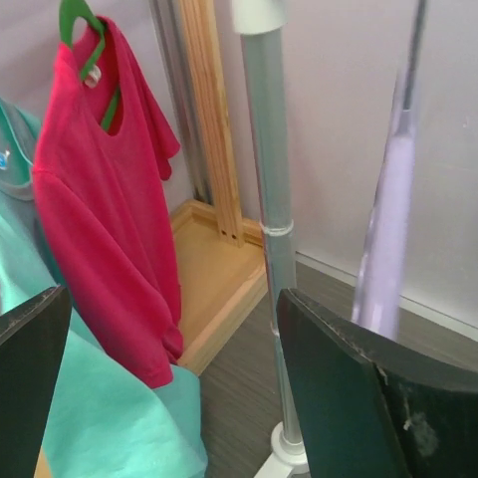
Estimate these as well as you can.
What side-to-side motion aligns the claw with the red garment at 101,168? Use a full sentence.
I need to move sideways to line up with the red garment at 101,168, and the move is 7.0 centimeters left.

Forward distance along the tool axis, fingertips to the red garment at 101,168? Use a full sentence.
The approach-axis offset between the TCP and the red garment at 101,168 is 23.7 centimeters.

